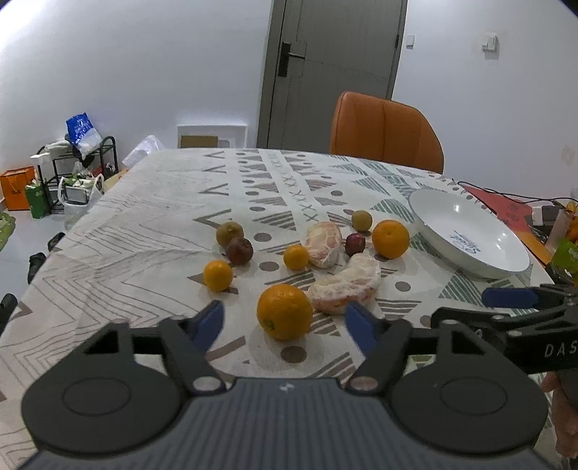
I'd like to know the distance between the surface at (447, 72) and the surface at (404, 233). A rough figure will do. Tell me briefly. Best guess: 139 centimetres.
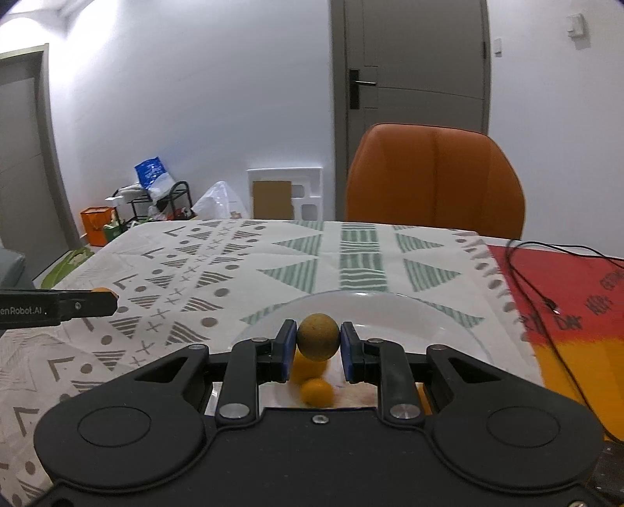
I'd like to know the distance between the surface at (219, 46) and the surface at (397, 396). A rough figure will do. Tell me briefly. Best guess: 193 centimetres.
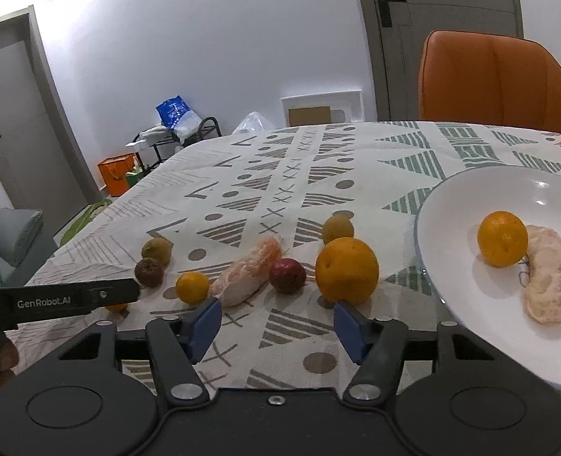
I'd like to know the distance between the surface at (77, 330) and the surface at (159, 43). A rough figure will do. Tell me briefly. Best guess: 203 centimetres.
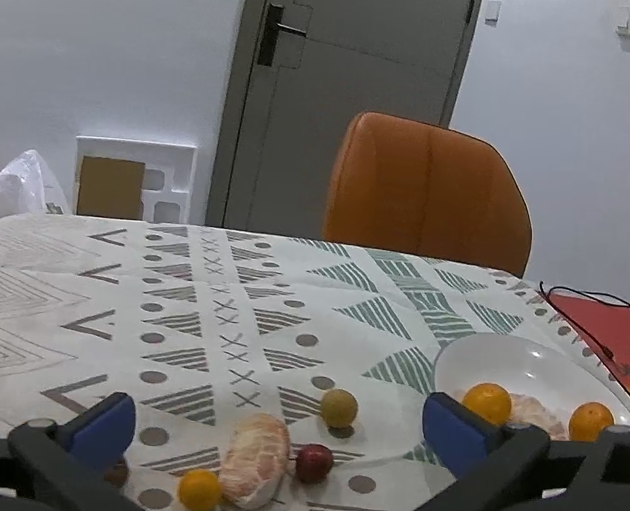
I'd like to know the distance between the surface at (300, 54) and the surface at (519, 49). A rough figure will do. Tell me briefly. Best guess: 79 centimetres.
